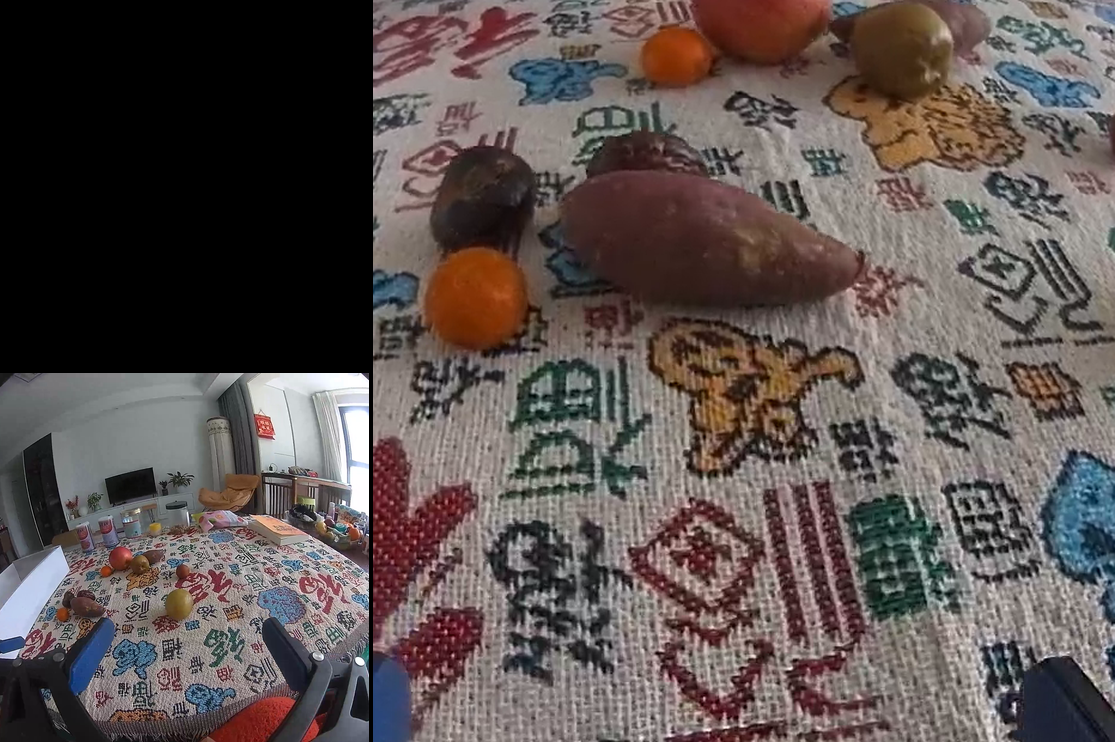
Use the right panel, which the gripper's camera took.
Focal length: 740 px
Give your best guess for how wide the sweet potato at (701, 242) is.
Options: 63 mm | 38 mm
38 mm

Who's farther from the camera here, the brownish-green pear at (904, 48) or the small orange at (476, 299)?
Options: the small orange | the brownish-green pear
the brownish-green pear

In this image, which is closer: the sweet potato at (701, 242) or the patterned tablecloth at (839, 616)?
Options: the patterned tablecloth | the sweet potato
the patterned tablecloth

